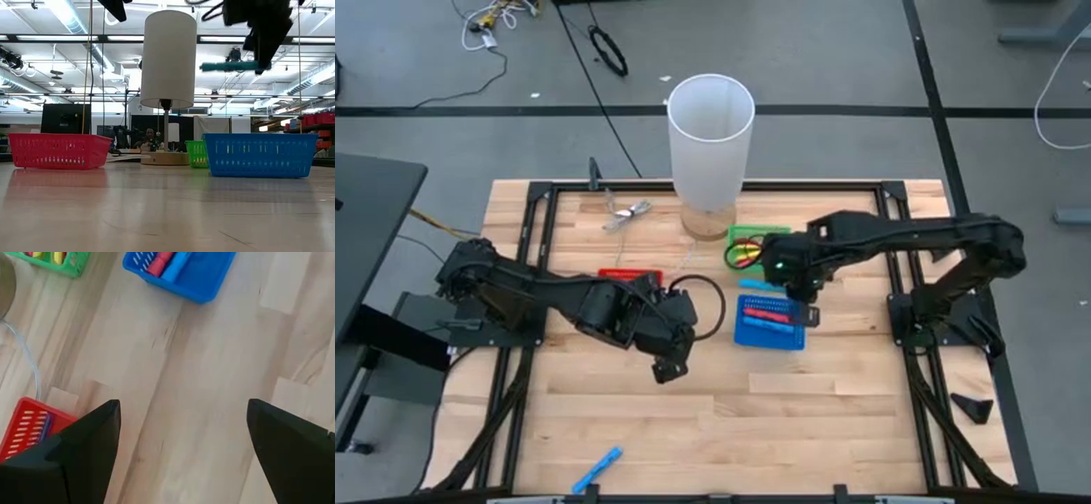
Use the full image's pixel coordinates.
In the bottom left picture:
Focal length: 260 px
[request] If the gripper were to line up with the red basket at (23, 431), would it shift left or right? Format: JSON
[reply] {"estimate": "left"}
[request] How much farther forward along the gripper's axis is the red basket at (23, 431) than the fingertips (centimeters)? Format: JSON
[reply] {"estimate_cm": 17}
